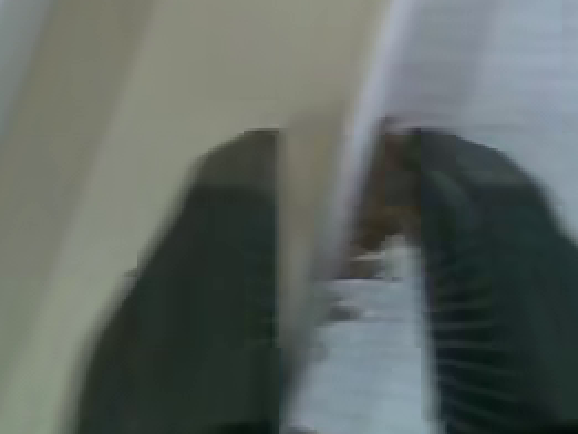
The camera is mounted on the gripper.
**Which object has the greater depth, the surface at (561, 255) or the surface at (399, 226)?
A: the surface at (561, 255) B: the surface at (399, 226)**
B: the surface at (399, 226)

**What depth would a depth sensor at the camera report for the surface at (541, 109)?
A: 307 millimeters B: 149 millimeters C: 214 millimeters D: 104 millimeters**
D: 104 millimeters

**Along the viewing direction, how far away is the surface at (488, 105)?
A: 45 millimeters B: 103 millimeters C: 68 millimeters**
B: 103 millimeters

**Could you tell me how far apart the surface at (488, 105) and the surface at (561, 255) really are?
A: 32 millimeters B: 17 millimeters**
A: 32 millimeters

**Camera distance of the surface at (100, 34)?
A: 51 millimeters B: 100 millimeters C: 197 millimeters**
B: 100 millimeters

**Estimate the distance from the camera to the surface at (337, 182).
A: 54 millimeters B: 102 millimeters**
B: 102 millimeters

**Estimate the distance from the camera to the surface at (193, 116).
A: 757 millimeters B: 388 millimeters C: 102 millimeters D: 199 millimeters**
C: 102 millimeters

